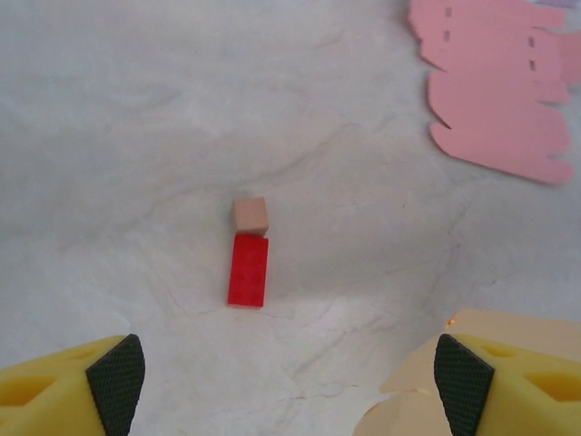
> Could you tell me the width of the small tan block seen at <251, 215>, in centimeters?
3.2cm
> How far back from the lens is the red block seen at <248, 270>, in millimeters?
316mm
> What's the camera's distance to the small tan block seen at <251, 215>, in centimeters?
32.4cm
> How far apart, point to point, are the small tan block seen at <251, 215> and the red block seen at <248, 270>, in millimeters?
49mm
